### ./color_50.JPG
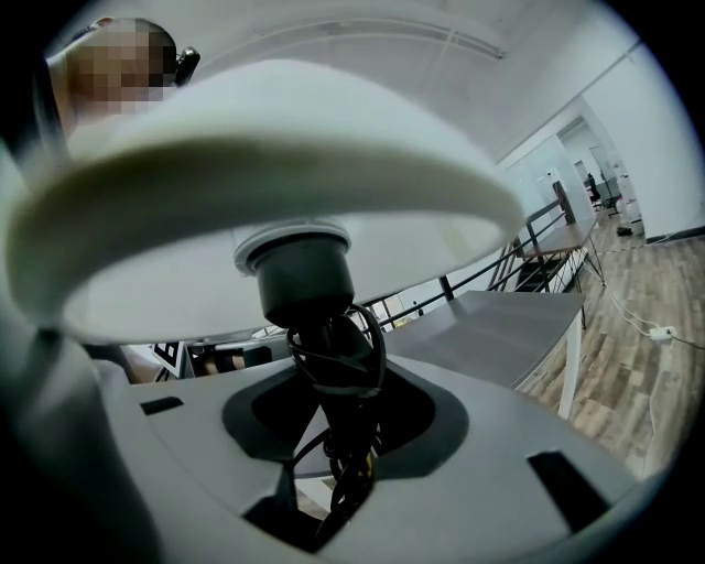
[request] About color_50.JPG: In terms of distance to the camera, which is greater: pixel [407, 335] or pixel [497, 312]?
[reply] Pixel [407, 335].
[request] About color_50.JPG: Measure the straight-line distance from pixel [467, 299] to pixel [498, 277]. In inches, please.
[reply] Roughly 115.5 in.
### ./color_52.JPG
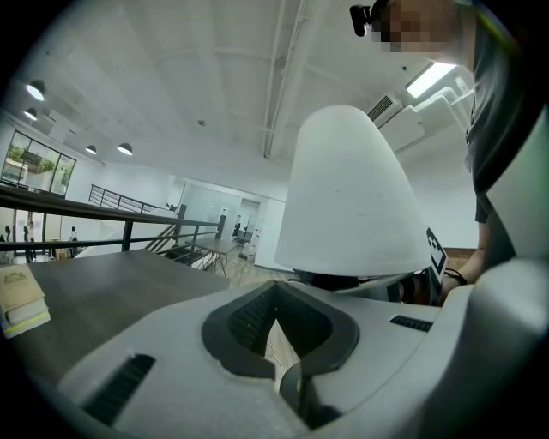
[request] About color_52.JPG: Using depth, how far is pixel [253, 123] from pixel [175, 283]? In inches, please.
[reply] Roughly 142.6 in.
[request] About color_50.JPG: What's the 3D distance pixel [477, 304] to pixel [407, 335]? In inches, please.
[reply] Roughly 18.2 in.
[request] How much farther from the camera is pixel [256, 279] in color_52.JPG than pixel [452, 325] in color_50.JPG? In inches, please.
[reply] 96.8 in.
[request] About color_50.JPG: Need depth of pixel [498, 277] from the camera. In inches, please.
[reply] Roughly 111.3 in.
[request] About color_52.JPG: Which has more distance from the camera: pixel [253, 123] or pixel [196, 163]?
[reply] Pixel [196, 163].
